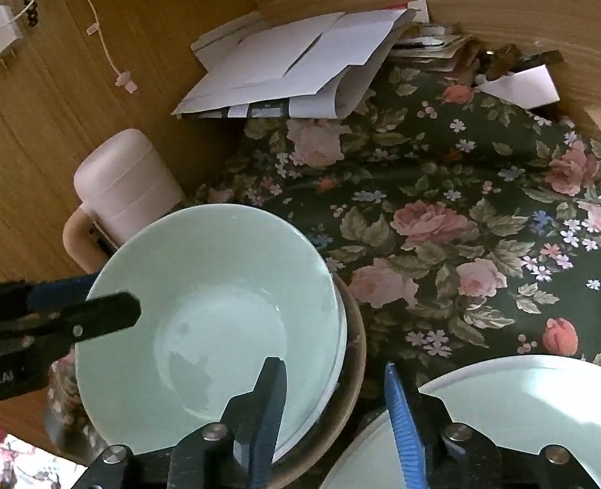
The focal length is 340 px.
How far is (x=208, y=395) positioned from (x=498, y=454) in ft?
0.467

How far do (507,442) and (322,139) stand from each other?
0.262 metres

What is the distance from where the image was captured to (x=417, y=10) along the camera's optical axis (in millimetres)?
276

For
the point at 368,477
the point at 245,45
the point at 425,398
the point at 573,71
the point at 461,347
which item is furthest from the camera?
the point at 245,45

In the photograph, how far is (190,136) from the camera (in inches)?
13.78

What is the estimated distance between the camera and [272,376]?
0.106 meters

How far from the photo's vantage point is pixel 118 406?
0.140m

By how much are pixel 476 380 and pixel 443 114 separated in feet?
0.638

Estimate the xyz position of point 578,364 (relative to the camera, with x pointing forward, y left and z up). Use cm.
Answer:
(11.3, -13.3, -5.4)

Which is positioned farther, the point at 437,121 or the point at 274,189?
the point at 274,189

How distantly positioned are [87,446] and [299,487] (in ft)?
0.731

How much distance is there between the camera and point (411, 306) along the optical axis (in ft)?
0.687

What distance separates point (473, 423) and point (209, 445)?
0.122 m

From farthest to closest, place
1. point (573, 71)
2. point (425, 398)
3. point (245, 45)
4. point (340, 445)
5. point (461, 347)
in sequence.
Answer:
point (245, 45)
point (573, 71)
point (461, 347)
point (340, 445)
point (425, 398)

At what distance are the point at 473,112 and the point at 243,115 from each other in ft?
0.594

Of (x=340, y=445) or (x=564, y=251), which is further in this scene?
(x=564, y=251)

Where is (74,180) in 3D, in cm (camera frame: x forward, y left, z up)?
(25.3, 20.7, 6.4)

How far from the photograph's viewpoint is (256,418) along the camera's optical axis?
0.272 ft

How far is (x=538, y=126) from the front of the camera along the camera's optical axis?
210 millimetres

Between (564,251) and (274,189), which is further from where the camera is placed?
(274,189)

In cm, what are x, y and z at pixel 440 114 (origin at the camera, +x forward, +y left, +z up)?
(23.1, -10.4, 10.4)

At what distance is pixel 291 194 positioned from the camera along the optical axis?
339mm

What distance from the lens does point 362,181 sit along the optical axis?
0.313 meters
